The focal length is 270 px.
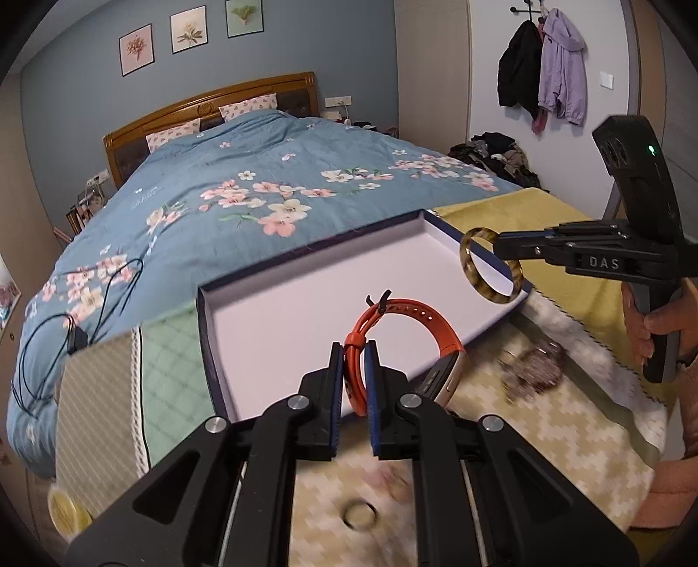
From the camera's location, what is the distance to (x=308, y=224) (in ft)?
1.72

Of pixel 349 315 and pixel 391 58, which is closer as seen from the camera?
pixel 349 315

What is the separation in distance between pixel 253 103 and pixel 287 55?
58.4 cm

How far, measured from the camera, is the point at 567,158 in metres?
1.08

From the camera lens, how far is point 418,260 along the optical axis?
0.32 metres

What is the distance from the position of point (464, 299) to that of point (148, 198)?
104.5 cm

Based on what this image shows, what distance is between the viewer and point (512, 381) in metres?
0.19

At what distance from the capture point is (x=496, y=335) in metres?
0.23

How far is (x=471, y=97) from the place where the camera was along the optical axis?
150.9cm

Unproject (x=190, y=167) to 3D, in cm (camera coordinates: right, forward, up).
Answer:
(-70.3, 94.3, 49.7)

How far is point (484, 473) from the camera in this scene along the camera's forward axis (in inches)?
1.87

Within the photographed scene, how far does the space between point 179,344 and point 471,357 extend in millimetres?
286

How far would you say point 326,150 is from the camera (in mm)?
1059

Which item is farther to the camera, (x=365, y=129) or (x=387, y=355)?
(x=365, y=129)

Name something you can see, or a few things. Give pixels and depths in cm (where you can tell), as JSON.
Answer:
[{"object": "shallow white-lined box", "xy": [279, 314], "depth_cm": 26.1}, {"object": "small ring", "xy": [360, 515]}, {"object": "bangle", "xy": [473, 271]}, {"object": "black cable", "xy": [65, 318]}, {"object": "patterned cloth", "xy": [545, 428], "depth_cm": 15.0}, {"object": "orange smart band", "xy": [408, 325]}]

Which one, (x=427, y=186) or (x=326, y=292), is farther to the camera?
(x=427, y=186)

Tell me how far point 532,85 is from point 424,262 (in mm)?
1567

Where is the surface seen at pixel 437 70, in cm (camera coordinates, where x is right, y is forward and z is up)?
(70.1, 161.7, 173.3)
